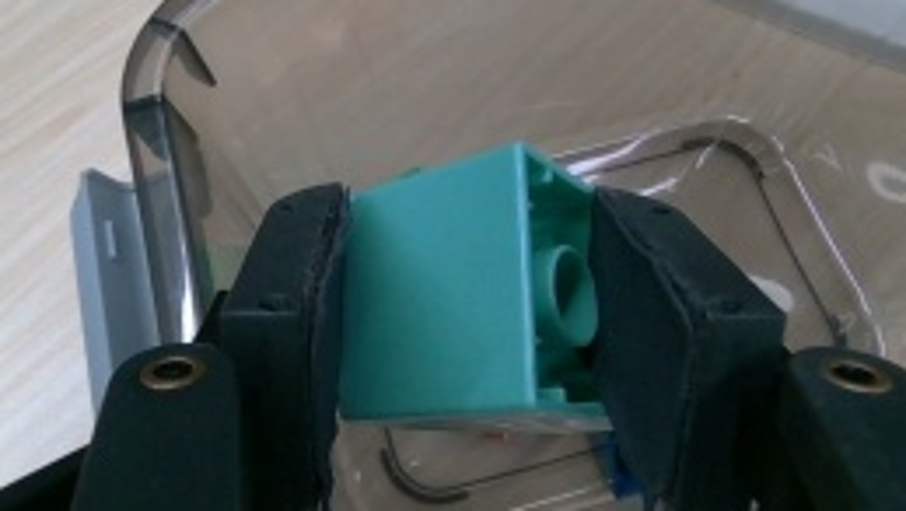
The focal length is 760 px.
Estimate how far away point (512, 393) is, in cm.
8.4
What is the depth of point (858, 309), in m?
0.28
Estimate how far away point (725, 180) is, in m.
0.30
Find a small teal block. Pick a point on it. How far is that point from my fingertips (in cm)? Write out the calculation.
Where the fingertips would meet: pixel (469, 264), depth ≈ 11.4 cm
Small teal block: pixel (470, 292), depth ≈ 9.0 cm
Ahead = object depth − fingertip depth = 9.0 − 11.4 = -2.4 cm
Right of the fingertips ≈ -0.2 cm
Down from the fingertips ≈ 0.2 cm
Total distance = √(ahead² + right² + down²) = √((-2.4)² + (-0.2)² + 0.2²) = 2.4 cm
